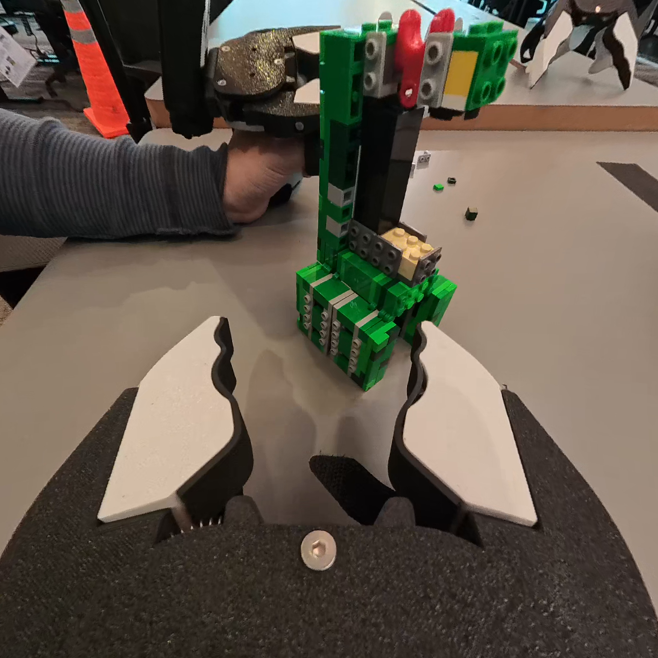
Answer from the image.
Could you estimate how far the grey table at 117,312 is from the camera in centimetres?
21.3cm
Could you estimate how far point 192,185 is from the camera in centimetres?
24.2cm
Could you estimate how far point 577,219 is from the camera in centimetres?
31.1cm
Could you estimate how far point 38,111 is from the camera in centimetres?
226.6cm
